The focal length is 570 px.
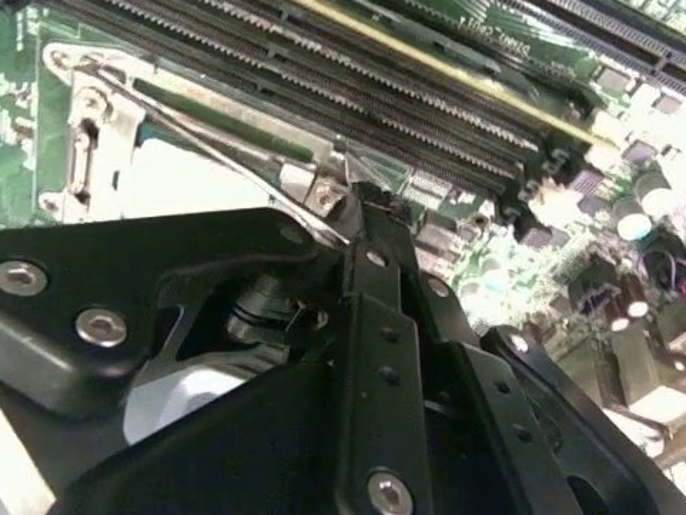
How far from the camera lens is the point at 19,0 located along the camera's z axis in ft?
0.426

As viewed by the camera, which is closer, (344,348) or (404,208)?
(344,348)

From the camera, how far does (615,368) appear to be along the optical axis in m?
0.186

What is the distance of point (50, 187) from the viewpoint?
0.604 ft

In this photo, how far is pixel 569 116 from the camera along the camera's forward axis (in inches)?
5.03

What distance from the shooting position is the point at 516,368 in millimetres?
111

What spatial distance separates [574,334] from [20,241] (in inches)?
6.88

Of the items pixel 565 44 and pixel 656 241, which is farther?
pixel 656 241

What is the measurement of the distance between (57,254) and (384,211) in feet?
0.293

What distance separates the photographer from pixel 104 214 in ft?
0.594

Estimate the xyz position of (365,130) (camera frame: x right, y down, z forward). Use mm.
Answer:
(6, -34, 150)

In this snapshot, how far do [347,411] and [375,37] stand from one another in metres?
0.092

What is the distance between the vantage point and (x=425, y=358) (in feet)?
0.351

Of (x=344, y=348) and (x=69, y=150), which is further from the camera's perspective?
(x=69, y=150)

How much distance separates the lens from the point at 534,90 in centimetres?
13.5

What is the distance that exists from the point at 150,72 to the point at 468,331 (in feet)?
0.346

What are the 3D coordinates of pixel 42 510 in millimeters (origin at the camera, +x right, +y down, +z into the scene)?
(-33, 28, 61)
